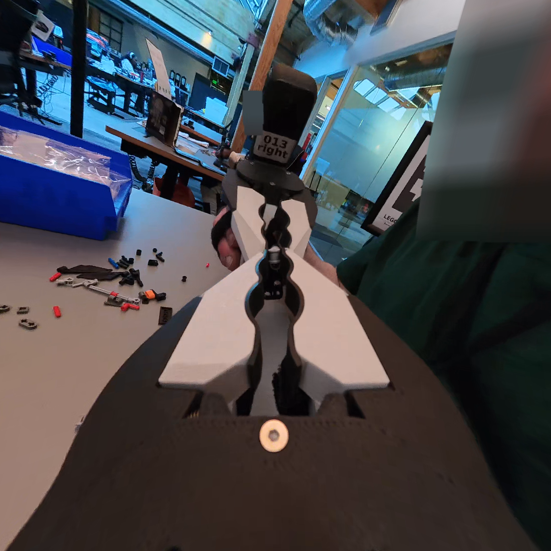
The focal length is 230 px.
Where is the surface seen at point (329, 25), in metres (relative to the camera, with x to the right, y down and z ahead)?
(0.808, -3.727, 3.453)

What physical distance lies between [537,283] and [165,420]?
1.102ft

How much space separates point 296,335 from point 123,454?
0.170 ft

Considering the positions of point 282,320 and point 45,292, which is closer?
point 45,292

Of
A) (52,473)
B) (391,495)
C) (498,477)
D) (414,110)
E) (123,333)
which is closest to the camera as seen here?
(391,495)

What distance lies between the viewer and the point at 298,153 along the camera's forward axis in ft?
6.48

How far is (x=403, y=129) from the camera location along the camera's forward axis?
11.299 feet

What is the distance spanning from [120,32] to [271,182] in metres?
7.17

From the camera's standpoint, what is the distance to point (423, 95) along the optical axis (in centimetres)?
332.1

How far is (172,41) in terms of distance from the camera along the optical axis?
16.078 feet

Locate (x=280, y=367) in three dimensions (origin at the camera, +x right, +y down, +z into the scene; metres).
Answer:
(0.007, 0.127, 0.320)

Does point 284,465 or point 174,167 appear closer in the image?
point 284,465

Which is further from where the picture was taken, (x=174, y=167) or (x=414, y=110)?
(x=414, y=110)

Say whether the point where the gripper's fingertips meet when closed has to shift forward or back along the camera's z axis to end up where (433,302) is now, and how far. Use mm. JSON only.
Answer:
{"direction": "forward", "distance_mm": 141}

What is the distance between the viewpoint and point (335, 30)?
11.595ft

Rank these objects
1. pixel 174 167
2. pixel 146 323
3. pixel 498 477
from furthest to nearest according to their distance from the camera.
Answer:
pixel 174 167 → pixel 146 323 → pixel 498 477

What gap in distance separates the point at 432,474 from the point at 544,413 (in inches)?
9.88

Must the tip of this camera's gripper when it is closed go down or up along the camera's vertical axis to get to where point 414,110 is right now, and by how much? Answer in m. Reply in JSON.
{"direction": "up", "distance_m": 2.390}

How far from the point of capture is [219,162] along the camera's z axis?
183.5 cm

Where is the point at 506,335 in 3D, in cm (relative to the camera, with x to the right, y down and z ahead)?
(23.2, 6.0, 23.2)

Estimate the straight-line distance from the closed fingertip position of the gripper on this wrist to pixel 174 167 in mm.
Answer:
1711

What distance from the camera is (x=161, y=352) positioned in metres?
0.07

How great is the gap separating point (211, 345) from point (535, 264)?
33.0cm

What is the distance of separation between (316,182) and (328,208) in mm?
533

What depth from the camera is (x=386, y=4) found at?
10.004ft

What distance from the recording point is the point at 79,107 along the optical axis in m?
1.12

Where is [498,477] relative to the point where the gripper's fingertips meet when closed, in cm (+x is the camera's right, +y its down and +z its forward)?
(19.6, 19.4, 5.2)
